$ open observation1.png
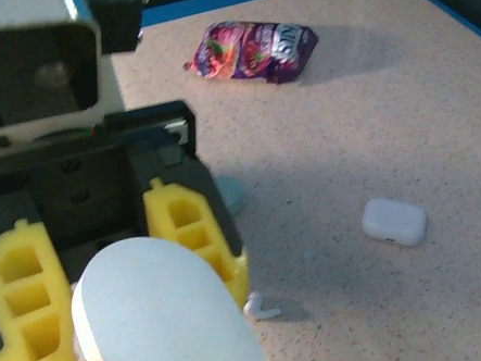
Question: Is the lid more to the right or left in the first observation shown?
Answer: left

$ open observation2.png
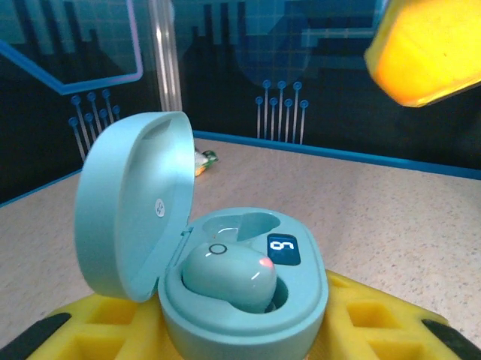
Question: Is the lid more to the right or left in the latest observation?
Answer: left

